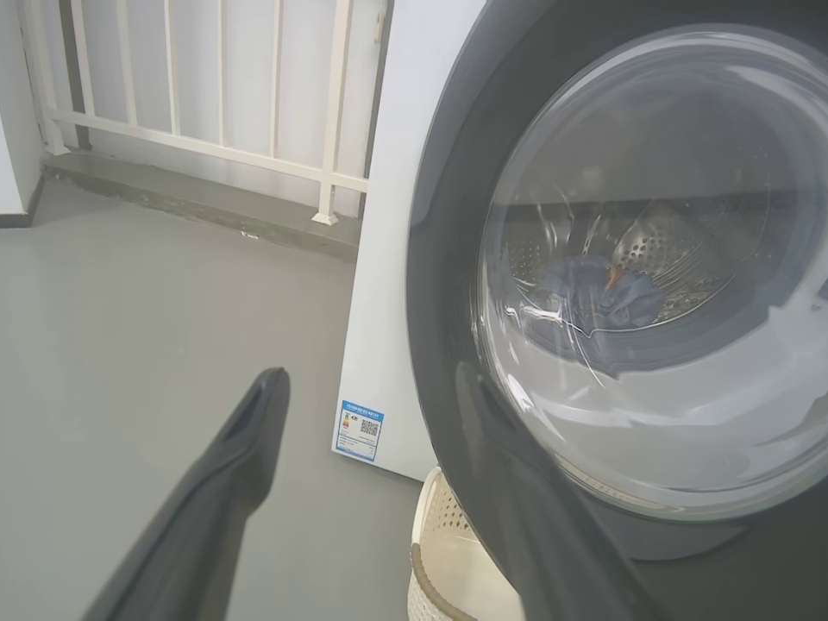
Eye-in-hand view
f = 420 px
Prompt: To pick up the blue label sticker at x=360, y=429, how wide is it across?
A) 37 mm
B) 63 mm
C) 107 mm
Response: B)

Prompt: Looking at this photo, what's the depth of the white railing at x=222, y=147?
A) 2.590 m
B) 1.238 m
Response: B)

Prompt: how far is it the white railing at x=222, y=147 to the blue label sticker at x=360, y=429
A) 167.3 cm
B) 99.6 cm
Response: B)

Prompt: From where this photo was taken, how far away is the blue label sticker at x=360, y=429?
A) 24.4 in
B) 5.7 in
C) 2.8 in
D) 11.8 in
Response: A)

